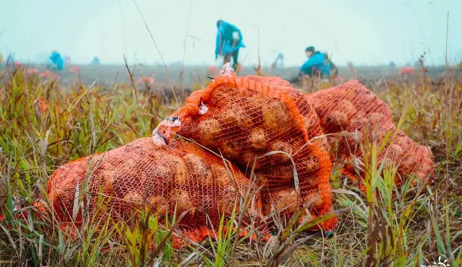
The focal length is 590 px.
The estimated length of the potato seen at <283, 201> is 0.1 m.
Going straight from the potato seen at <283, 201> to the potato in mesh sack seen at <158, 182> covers 0.3 m.
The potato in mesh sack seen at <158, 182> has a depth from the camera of 1.4 m.
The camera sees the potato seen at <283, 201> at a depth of 1.6 m.
